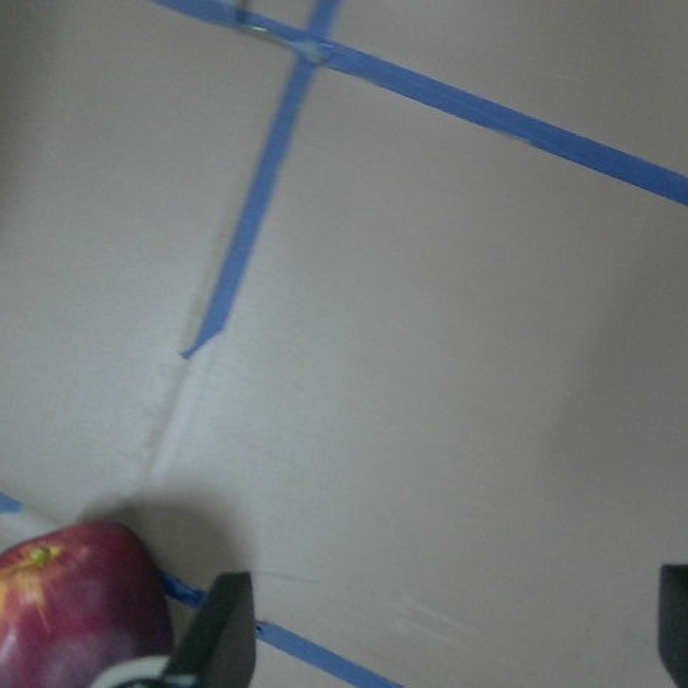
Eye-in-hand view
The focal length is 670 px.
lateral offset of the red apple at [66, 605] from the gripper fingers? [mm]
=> Left: 142 millimetres
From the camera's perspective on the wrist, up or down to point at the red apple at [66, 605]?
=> Down
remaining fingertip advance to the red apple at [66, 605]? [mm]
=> 91 millimetres
